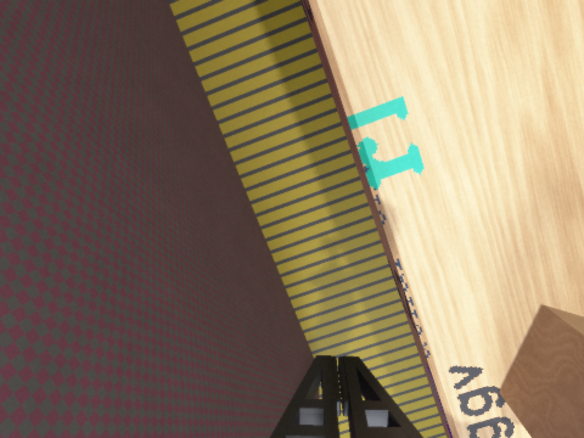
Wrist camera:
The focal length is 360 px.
range to the spot at [132, 129] (mm) = 515
measured depth of the spot at [63, 275] (mm) = 312
depth of the spot at [230, 378] (mm) = 539
farther of the spot at [574, 121] and the spot at [295, 381] = spot at [295, 381]
the spot at [262, 85] z-depth (mm) = 970
the spot at [382, 254] depth estimate (mm) = 1056
